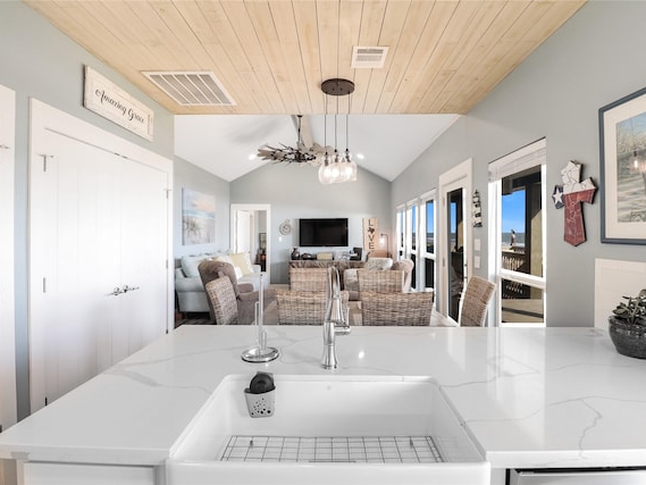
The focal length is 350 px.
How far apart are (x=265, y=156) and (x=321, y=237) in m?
3.76

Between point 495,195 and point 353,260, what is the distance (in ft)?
17.9

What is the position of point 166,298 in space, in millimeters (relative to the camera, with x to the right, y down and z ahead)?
(-1431, 509, 3230)

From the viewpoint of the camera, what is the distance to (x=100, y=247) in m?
2.32

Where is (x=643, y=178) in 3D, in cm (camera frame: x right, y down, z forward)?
(125, -25, 133)

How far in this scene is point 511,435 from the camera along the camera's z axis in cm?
72

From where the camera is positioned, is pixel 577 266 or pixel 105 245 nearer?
pixel 577 266

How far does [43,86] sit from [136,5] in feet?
2.17

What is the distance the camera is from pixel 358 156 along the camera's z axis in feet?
24.3

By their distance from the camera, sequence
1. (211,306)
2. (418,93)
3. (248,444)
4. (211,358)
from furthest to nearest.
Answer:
(418,93), (211,306), (211,358), (248,444)

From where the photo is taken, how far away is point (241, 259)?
281 inches

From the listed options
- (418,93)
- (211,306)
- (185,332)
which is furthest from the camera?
(418,93)

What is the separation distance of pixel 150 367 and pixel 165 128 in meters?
2.63

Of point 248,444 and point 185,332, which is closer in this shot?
point 248,444

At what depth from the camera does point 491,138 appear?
9.20 ft

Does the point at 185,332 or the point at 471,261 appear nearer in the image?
the point at 185,332

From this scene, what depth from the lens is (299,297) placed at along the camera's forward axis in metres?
2.03

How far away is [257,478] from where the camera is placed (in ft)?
2.29

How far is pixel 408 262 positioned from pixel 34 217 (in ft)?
13.8

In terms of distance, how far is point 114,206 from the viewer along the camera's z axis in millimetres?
2466

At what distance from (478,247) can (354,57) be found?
1.93 meters

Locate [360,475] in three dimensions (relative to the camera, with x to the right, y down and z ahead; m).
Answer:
(0.08, 0.46, 0.69)

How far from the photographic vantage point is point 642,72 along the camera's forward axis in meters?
1.35
